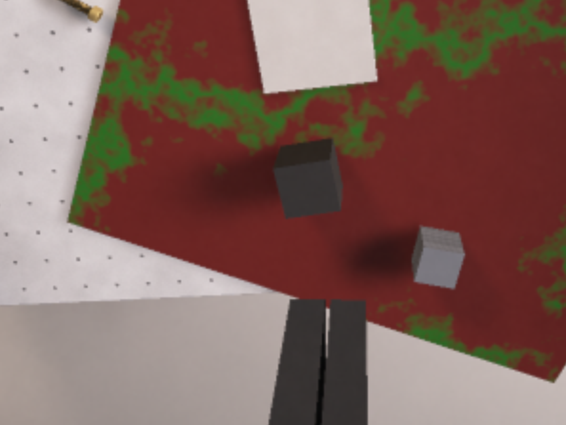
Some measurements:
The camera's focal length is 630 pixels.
Which one is deeper in the image, the tile located at (311, 27) or point (263, 191)?
point (263, 191)
i need the depth for the block located at (437, 258)
(in cm)
40.1
How much distance lies between the block located at (437, 258) and point (542, 248), point to point in cm?
7.9
Checking: how far is the bolt located at (80, 6) from my camera right now in cm?
37.2
